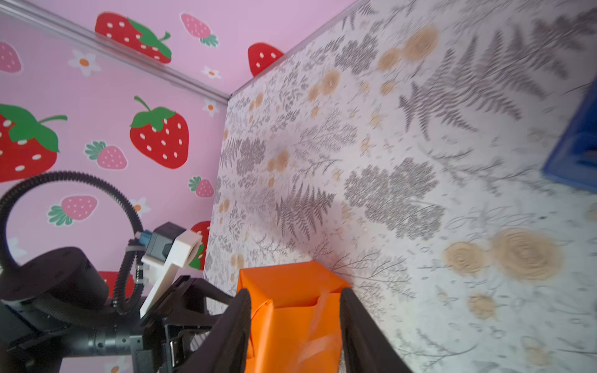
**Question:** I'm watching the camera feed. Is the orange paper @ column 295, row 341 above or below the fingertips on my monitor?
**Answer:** Below

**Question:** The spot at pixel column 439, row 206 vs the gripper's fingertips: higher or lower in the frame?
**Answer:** Higher

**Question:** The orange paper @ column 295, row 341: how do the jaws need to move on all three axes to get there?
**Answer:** Right: 0.2 cm, down: 15.6 cm, forward: 6.6 cm

